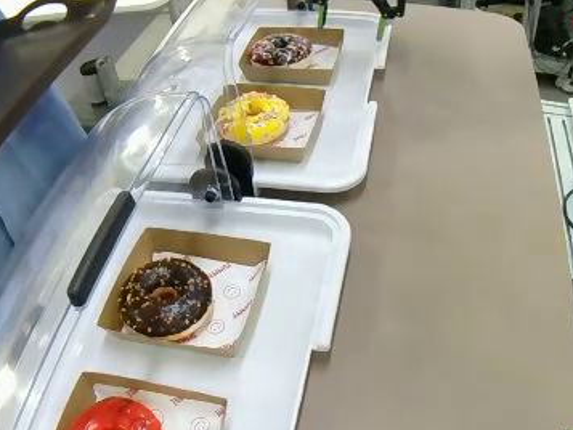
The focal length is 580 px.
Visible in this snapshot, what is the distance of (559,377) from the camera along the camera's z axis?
48.6 cm

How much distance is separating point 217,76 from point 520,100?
473mm

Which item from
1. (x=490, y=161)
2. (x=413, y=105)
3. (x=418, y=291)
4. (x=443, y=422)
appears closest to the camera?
(x=443, y=422)

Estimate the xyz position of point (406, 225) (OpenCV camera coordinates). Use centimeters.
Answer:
(13.3, 1.0, 63.6)

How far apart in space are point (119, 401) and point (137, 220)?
23.7 cm

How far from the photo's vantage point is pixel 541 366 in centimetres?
49.8

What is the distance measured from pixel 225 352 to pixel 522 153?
0.47m

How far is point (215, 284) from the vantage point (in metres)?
0.58

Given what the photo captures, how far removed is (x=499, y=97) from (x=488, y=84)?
3.7 cm

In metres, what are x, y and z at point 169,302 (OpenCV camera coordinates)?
(-0.112, 0.081, 0.542)

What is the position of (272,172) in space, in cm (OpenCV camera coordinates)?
(-1.7, -5.0, 68.3)

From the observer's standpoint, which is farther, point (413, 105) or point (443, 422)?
point (413, 105)

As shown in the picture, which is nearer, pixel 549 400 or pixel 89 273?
pixel 89 273

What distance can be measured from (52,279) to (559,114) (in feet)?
3.19

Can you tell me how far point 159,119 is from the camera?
1.610ft

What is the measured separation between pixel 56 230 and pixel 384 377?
30.8 centimetres

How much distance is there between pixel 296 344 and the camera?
529 millimetres

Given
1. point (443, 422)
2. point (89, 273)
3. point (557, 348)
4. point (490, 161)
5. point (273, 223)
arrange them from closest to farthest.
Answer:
point (89, 273) → point (443, 422) → point (557, 348) → point (273, 223) → point (490, 161)

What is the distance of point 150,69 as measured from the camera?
23.07 inches

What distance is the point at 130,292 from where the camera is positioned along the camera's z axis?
0.55 metres

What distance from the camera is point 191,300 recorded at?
0.54 metres

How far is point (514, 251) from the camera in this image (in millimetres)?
600
